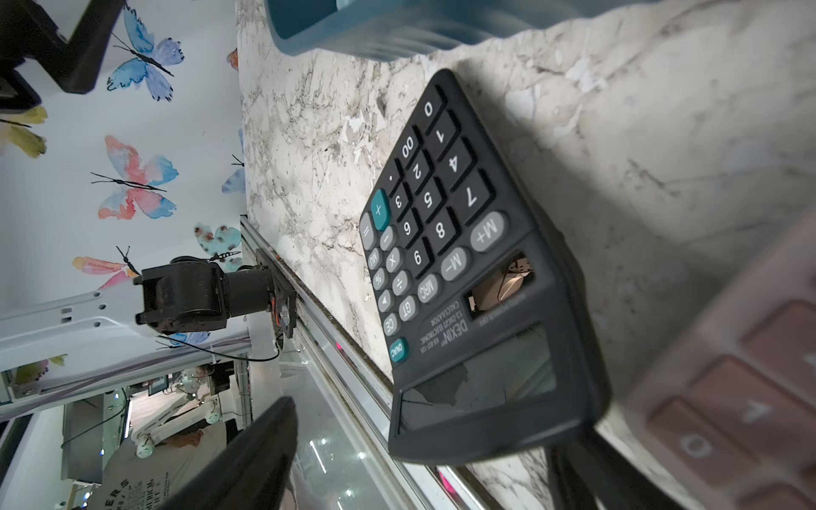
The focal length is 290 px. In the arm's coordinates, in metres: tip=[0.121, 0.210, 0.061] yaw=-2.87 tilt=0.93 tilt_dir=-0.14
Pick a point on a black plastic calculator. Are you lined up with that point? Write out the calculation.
Black plastic calculator: at (502, 383)
Where the gripper would land if it went straight down: (460, 389)
Error right in the image ≈ 0.018 m
Error up in the image ≈ 0.010 m
Image right, in the arm's axes = (cos(yaw), sin(yaw)) = (cos(-2.87), sin(-2.87)) = (-0.963, -0.268)
Image up, in the arm's axes = (-sin(yaw), cos(yaw)) = (0.268, -0.963)
Move = error right · image right + error up · image up = 0.018 · (-0.963, -0.268) + 0.010 · (0.268, -0.963) = (-0.015, -0.014) m
Goal = tip + move = (0.121, 0.210) + (-0.015, -0.014) = (0.106, 0.196) m
Distance to move = √((-0.015)² + (-0.014)²) = 0.021 m
Lined up (within 0.02 m)? 0.021 ≥ 0.02, so no
